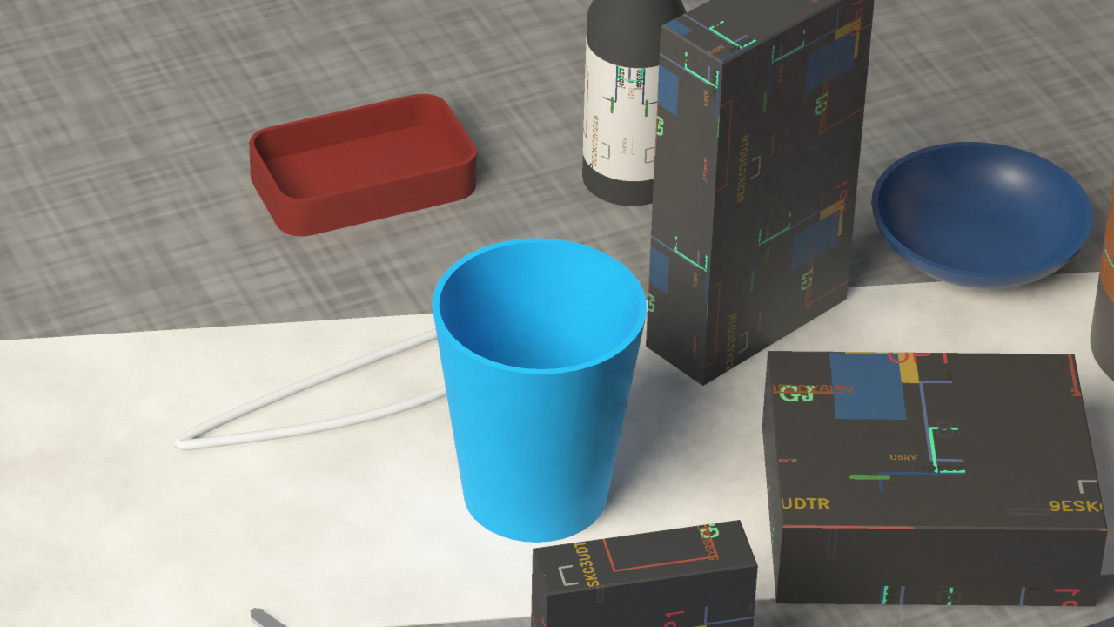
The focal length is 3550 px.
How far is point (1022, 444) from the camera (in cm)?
150.0
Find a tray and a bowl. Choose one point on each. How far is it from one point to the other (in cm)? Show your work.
Tray: at (362, 165), depth ≈ 171.3 cm
Bowl: at (982, 214), depth ≈ 169.0 cm
Difference in the image plane ≈ 29.7 cm
Depth difference = 171.3 - 169.0 = 2.3 cm
Straight-line distance = √(difference in the image plane² + depth difference²) = √(29.7² + 2.3²) = 29.8 cm
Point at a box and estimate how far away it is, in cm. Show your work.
Pixel: (930, 480)
Opposite edges: (766, 477), (1098, 480)
Size in the image = √((1098 - 766)² + (480 - 477)²) = 332 px
True size ≈ 13.9 cm
Depth = focal length × true size / size in the image = 3550 × 13.9 / 332 = 148.6 cm
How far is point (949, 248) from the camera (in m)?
1.669
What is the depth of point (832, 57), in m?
1.536
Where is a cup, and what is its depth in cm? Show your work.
Pixel: (537, 418)
Opposite edges: (448, 404), (632, 374)
Size in the image = √((632 - 448)² + (404 - 374)²) = 186 px
True size ≈ 7.8 cm
Depth = focal length × true size / size in the image = 3550 × 7.8 / 186 = 148.9 cm
